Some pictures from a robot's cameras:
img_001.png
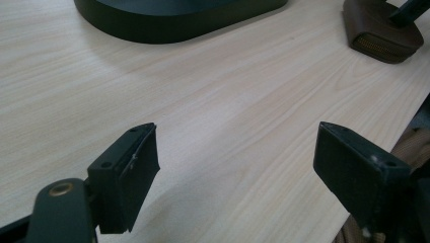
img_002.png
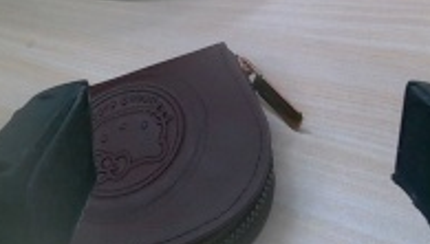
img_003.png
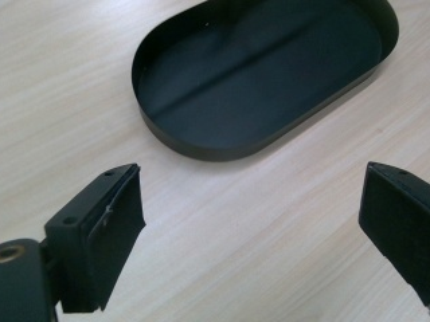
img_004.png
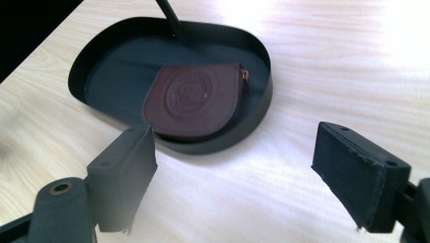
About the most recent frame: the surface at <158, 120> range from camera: 22.6 cm
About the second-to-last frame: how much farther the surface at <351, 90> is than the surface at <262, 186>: 4.5 cm
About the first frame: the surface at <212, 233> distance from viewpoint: 13.1 cm
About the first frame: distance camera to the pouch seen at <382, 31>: 25.9 cm
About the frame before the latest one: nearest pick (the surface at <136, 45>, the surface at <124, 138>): The surface at <124, 138>
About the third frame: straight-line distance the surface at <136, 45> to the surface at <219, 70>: 9.1 cm
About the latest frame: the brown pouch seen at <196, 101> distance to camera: 22.0 cm
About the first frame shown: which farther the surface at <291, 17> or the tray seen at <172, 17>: The surface at <291, 17>
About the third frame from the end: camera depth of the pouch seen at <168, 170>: 16.6 cm
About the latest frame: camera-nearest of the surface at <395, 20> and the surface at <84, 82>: The surface at <395, 20>
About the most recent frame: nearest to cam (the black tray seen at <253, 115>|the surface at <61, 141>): The black tray seen at <253, 115>
